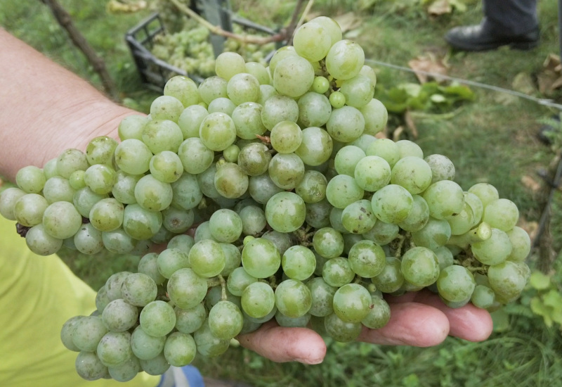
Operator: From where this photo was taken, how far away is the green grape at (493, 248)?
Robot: Around 10.3 inches.
